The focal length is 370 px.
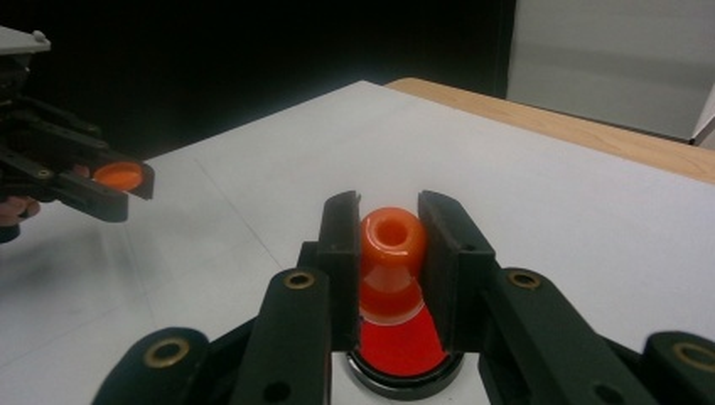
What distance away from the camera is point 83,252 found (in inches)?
12.76

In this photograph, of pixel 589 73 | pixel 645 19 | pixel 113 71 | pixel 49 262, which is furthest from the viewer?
pixel 589 73

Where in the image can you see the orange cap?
[118,176]

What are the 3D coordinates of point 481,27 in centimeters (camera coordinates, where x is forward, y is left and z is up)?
(129.3, -44.6, 62.3)

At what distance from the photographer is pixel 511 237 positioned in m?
0.266

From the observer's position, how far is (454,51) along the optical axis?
1.201m

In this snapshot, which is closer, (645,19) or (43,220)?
(43,220)

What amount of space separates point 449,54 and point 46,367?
1224 millimetres

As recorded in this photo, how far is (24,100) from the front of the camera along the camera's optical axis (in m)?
0.255

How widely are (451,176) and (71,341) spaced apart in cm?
32.0

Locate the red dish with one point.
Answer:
[405, 350]

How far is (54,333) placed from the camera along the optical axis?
10.00 inches

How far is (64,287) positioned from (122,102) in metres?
0.329

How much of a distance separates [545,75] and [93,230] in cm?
174.5

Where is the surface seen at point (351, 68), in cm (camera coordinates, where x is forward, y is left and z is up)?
(85.3, 1.0, 31.5)

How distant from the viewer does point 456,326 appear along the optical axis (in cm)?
7.7

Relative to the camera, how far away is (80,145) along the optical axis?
0.254 meters

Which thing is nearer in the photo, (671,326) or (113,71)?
(671,326)

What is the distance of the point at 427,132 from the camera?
419 millimetres
